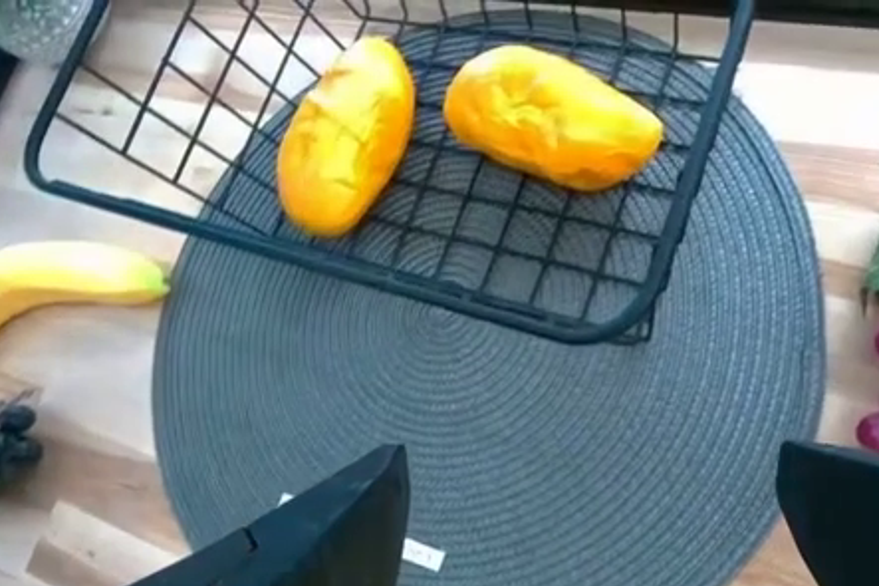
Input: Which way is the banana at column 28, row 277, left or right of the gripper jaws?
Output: Left, judging by the image.
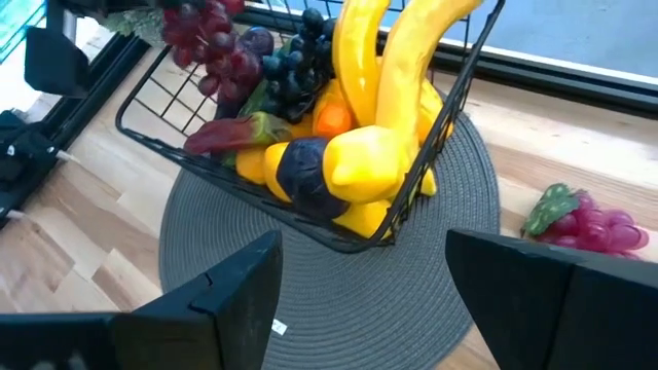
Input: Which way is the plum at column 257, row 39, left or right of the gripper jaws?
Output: Left, judging by the image.
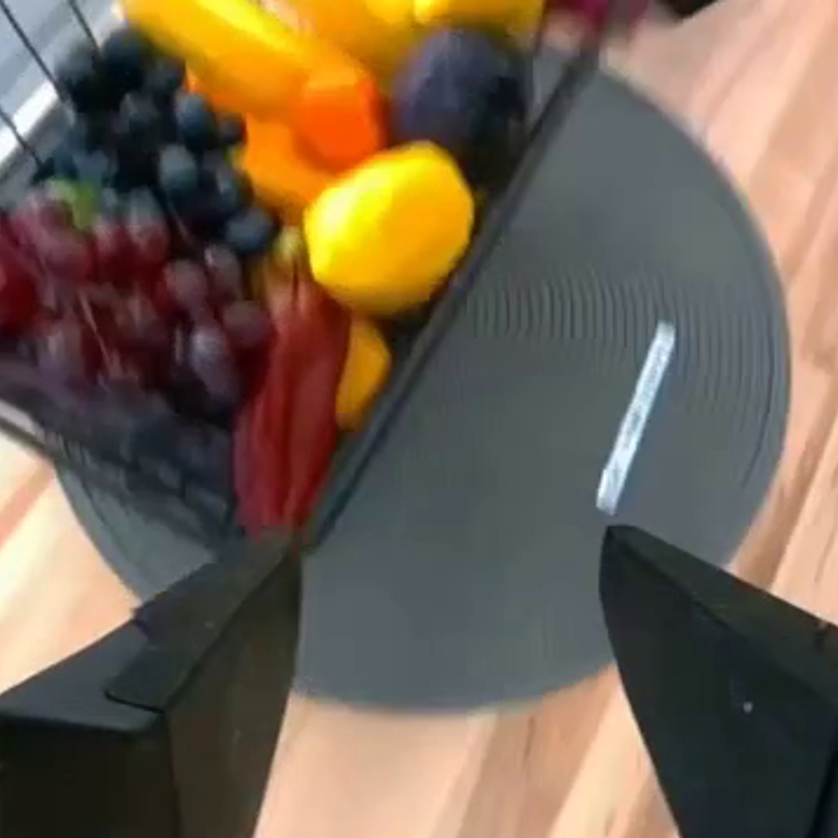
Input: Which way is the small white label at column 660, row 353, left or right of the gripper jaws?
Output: Right, judging by the image.
